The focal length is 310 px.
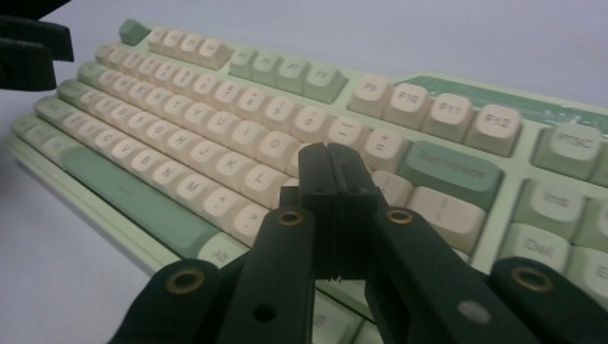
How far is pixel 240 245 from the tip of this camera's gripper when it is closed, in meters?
0.05

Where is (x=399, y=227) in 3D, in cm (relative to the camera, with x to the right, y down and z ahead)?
(2.2, 1.3, 7.1)

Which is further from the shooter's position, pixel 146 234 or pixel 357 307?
pixel 146 234

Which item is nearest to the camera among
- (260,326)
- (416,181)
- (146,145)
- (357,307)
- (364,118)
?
(260,326)

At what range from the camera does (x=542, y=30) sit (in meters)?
0.21

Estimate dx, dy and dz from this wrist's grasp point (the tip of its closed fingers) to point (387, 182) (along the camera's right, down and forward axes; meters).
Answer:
(0.026, -0.002, 0.015)

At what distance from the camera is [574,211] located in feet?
0.34

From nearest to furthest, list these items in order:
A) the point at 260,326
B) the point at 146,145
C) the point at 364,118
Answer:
the point at 260,326, the point at 364,118, the point at 146,145

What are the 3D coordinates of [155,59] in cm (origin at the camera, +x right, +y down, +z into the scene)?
(-10.1, -7.7, 21.2)

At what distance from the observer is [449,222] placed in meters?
0.11

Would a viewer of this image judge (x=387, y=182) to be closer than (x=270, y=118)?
Yes

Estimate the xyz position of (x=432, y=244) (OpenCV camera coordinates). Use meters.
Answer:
(0.027, 0.015, 0.065)

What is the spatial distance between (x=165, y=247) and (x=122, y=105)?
107 millimetres

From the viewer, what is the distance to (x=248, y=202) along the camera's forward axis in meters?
0.14

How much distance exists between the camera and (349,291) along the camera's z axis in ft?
0.35

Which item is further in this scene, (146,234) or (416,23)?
(416,23)

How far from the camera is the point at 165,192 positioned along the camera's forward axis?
154mm

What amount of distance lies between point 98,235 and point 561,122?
236 mm

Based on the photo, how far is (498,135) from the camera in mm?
124

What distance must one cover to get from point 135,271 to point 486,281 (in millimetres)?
161

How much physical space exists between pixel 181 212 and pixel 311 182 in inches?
3.35

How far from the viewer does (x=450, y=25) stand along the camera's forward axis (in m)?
0.23

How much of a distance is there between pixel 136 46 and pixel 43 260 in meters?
0.16

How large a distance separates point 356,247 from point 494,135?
0.08 metres

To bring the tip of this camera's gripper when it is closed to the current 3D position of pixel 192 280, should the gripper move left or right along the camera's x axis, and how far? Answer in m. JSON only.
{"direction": "left", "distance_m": 0.030}

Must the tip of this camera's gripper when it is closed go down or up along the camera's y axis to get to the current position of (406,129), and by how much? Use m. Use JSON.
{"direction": "up", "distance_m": 0.026}

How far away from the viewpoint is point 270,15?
29.1 cm
